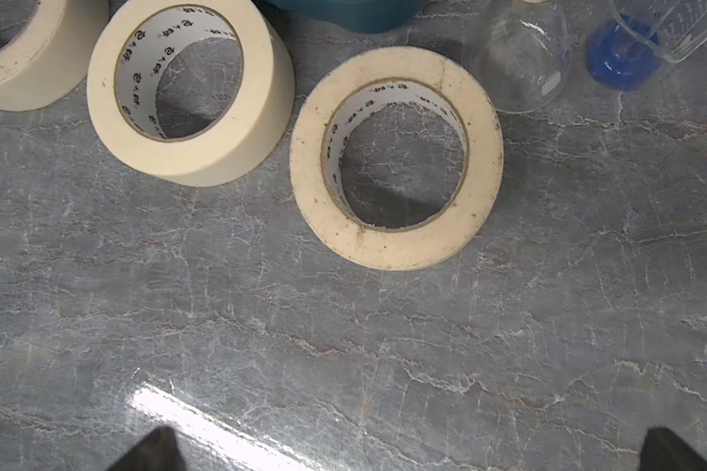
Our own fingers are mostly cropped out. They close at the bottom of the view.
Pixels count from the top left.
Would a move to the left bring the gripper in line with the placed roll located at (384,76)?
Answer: yep
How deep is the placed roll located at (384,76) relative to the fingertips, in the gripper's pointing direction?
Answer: Measured along the approach axis, the fingertips are short of the placed roll located at (384,76) by 20 centimetres.
